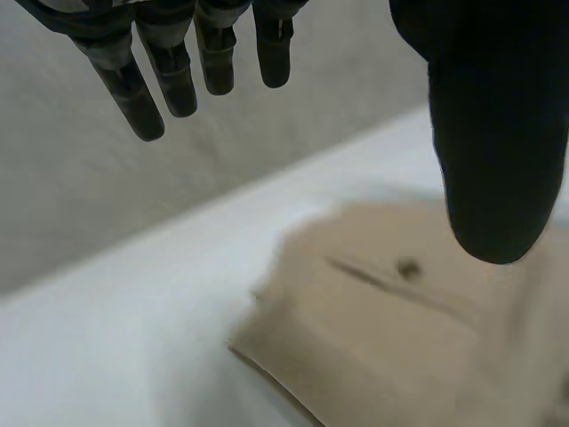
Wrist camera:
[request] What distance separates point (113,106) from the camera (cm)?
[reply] Maybe 54.8 centimetres.
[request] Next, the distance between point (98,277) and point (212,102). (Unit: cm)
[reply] Looks like 34.9 centimetres.
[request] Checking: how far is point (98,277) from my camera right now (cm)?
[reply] About 47.5 centimetres from the camera.
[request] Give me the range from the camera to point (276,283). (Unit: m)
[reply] It's 0.368 metres away.
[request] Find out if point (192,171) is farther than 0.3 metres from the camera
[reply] Yes.
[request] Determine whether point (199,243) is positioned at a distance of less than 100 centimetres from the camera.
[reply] Yes.
